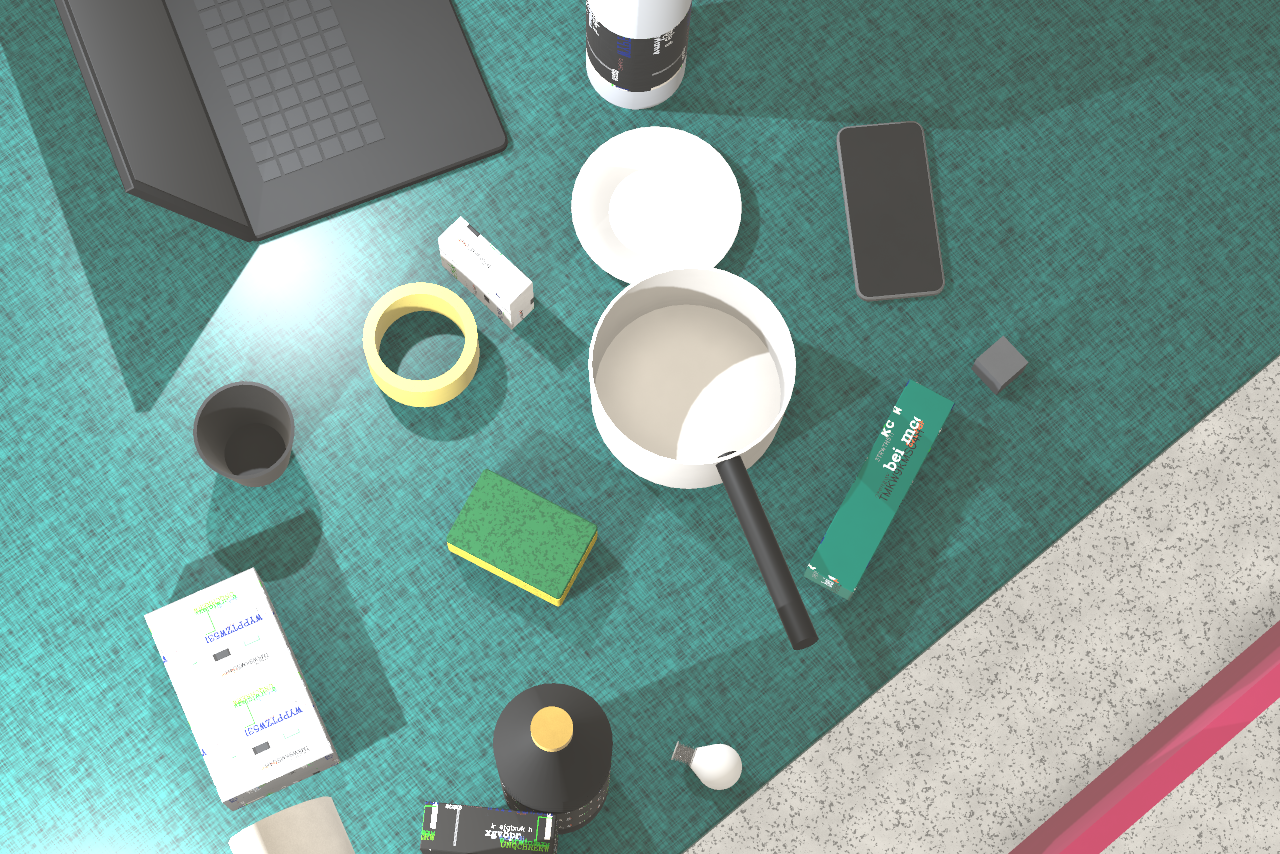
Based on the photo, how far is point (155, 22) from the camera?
222.4cm

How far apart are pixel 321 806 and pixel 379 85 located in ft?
2.657

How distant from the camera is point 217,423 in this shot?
2148mm

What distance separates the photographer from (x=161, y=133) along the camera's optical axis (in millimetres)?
2120

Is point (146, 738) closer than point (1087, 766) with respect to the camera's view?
Yes

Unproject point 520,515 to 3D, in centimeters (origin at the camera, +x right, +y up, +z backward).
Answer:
(-9.9, -7.3, -213.5)

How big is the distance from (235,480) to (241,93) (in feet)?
1.178

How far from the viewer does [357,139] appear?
2243 millimetres

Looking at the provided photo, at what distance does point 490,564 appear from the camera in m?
2.128

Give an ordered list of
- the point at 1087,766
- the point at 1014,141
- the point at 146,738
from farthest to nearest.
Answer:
1. the point at 1087,766
2. the point at 1014,141
3. the point at 146,738

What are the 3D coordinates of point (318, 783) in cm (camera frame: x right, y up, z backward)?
(-26.3, -29.2, -211.5)

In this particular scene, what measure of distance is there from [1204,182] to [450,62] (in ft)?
2.195

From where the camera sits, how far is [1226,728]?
2.028m

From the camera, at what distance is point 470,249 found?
84.89 inches

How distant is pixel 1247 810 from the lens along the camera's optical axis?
2.768 meters

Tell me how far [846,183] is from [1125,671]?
0.809 m

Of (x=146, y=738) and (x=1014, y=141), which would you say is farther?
(x=1014, y=141)
